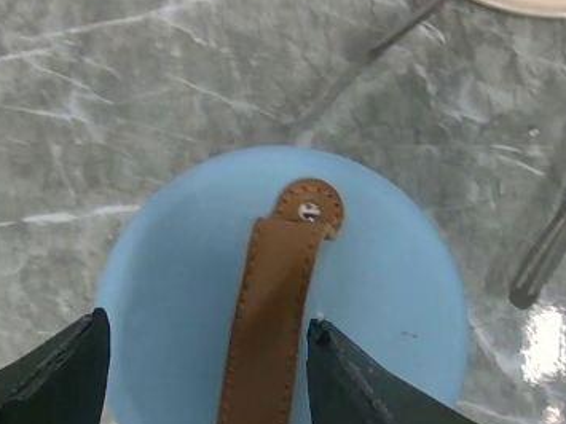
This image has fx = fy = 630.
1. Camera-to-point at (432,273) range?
17.5 cm
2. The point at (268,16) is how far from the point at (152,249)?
21.7 cm
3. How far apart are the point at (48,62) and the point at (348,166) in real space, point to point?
25.3 cm
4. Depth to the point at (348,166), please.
18.0 cm
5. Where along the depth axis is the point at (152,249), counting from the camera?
17.6 cm
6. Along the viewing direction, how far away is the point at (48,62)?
36.4 cm
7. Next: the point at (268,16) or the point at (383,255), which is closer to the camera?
the point at (383,255)
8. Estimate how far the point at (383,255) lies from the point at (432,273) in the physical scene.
1.4 cm
